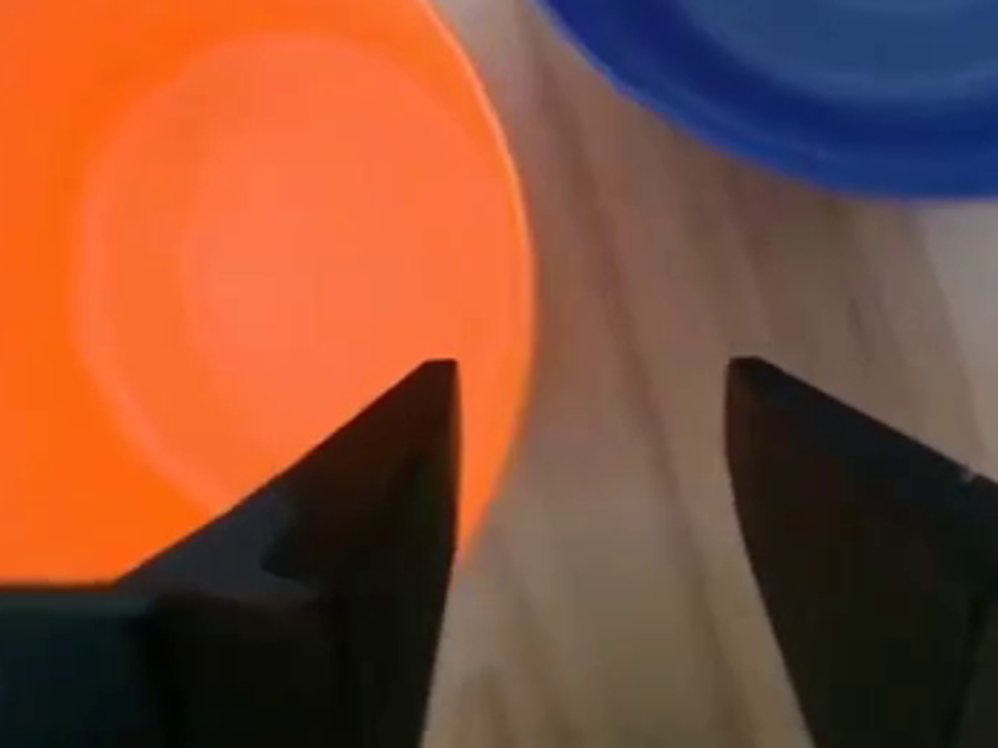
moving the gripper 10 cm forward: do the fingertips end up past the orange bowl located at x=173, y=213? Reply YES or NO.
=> YES
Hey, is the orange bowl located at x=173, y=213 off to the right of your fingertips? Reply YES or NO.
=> NO
